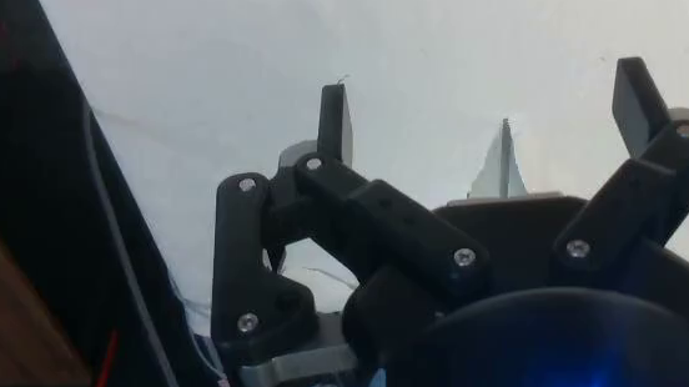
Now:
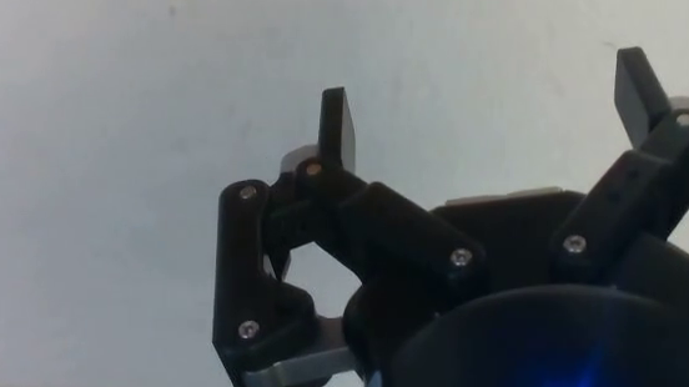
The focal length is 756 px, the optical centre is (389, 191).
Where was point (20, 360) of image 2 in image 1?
[152, 101]
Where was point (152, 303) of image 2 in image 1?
[282, 68]
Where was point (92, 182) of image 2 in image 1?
out of view
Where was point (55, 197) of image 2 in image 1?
out of view
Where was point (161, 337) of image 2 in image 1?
[279, 103]
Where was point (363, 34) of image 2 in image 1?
out of view
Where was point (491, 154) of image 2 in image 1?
out of view
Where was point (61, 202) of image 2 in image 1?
out of view
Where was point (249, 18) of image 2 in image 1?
out of view
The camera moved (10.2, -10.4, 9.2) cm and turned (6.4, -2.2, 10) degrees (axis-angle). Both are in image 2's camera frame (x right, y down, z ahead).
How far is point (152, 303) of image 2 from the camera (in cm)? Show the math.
Same point in image 1: (282, 68)
Lens distortion: small
Corrected for the turn = (282, 68) rotated by (-6.4, 2.2, -10) degrees = (300, 171)
Parallax in x = 300 - 152 = 148 px
Pixels from centre = 300 - 389 = -89 px
Depth = (focal length * move right - pixels from centre * move ahead) / parallax = (756 * 10.2 - (-89) * 9.2) / 148 = (7711.2 - (-818.8)) / 148 = 8530 / 148 = 57.6 cm
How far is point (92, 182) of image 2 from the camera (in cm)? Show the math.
Same point in image 1: out of view, so can't triangulate
Depth by eye ~ 50.0 cm
